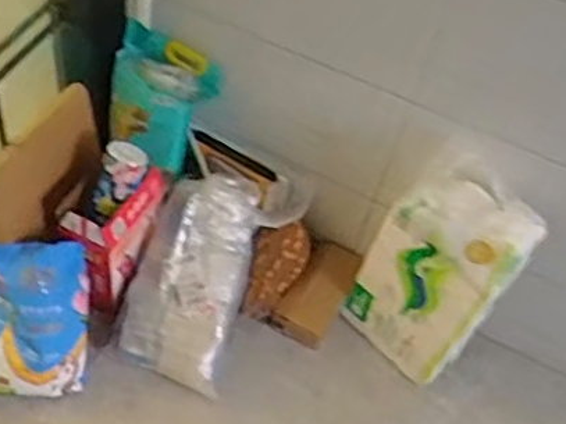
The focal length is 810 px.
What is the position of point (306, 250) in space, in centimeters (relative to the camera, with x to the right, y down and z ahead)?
(5.1, 9.1, 192.1)

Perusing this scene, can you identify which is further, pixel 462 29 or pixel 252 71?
pixel 252 71

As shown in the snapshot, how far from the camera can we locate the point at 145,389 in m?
1.756

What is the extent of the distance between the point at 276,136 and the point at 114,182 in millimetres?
390

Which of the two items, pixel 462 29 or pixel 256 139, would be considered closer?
pixel 462 29

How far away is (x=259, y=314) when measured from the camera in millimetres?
1891

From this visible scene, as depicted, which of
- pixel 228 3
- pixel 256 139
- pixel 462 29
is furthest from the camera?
pixel 256 139

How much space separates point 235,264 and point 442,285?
0.443 meters

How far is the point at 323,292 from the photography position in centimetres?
194.7

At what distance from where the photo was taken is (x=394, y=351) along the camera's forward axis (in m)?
1.896

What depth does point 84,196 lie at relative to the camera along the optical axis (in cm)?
164.1

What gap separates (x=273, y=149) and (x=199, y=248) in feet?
0.936

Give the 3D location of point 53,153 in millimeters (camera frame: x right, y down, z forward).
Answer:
(-467, -120, 1608)

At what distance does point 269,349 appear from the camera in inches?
73.87

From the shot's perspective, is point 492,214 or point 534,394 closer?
point 492,214

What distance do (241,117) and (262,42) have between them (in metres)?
0.200

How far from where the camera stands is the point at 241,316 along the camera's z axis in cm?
186.7

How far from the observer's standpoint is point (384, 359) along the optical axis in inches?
75.59

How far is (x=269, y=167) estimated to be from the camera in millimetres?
1899

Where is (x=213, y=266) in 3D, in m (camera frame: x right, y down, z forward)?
(-0.156, 0.121, 1.801)

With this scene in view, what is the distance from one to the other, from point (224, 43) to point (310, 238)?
0.495 m

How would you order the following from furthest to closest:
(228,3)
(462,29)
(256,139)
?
1. (256,139)
2. (228,3)
3. (462,29)

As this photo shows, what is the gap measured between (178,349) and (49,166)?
491mm
